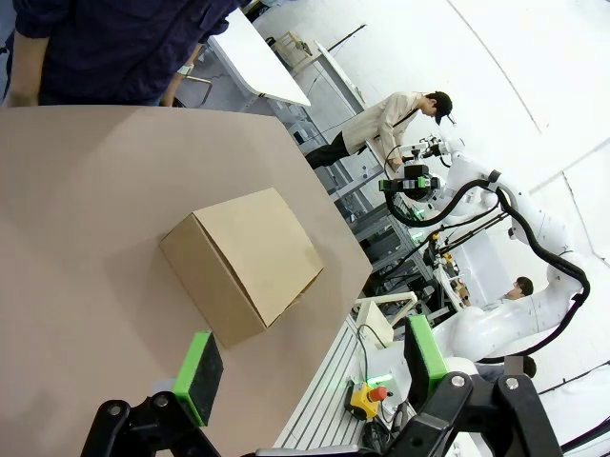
Between the surface at (360,417) and the surface at (35,246), the one that comes first in depth is the surface at (35,246).
The image puts the surface at (529,31) at a depth of 113.1 inches.
The actual distance between the surface at (529,31) and the surface at (81,226) is close to 174.4 inches.
